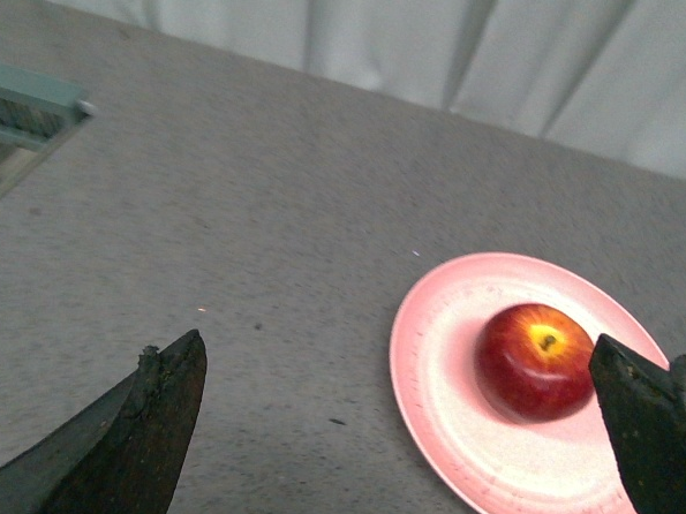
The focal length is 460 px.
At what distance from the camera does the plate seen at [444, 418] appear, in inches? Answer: Around 12.7 inches.
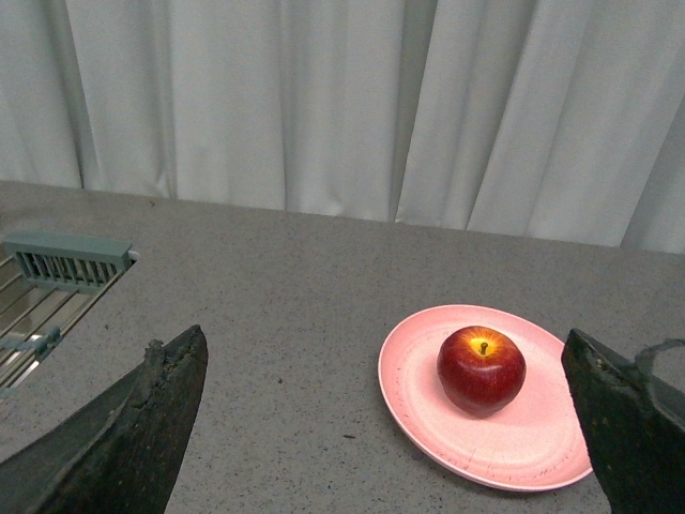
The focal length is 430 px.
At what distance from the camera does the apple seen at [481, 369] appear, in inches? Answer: Around 15.1 inches.
